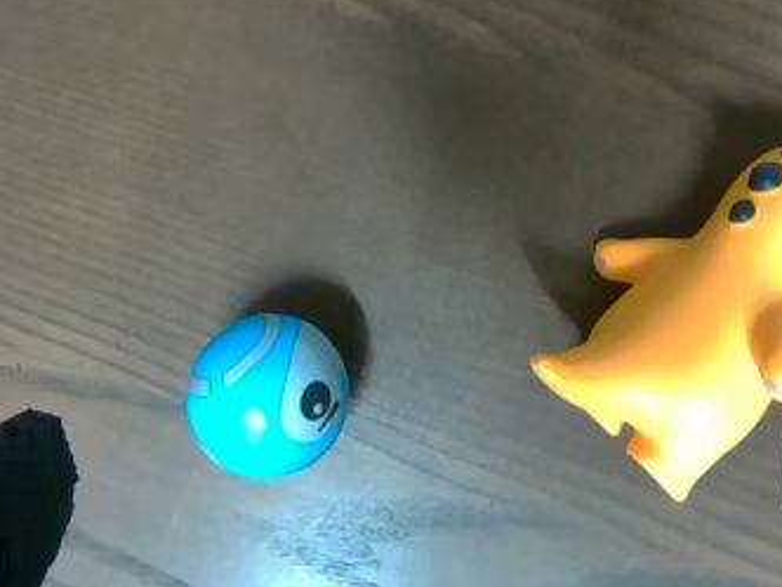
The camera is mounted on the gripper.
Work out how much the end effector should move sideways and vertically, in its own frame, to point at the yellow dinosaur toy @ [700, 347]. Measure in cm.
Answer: 9.4 centimeters right, then 8.9 centimeters down
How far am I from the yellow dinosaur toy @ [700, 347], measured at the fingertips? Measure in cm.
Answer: 18.7 centimeters
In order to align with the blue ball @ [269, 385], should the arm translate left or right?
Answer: left
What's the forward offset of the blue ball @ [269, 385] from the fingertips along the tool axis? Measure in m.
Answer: 0.133 meters
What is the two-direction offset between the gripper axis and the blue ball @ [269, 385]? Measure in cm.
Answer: 5.1 centimeters left, then 10.4 centimeters down
